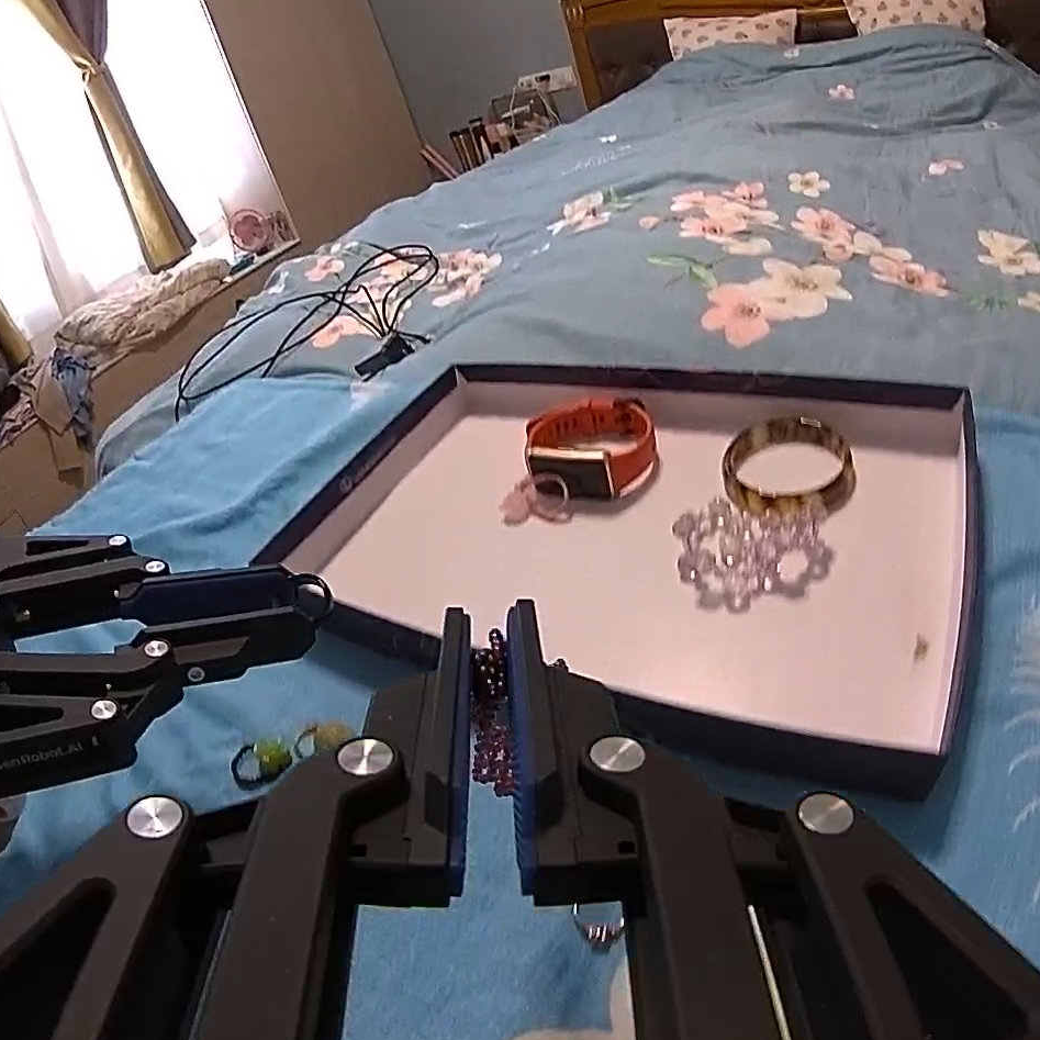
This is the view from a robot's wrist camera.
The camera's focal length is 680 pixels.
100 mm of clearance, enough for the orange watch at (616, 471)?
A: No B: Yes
B
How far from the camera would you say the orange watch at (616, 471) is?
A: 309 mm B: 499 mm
A
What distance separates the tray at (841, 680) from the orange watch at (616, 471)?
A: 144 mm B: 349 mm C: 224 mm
A
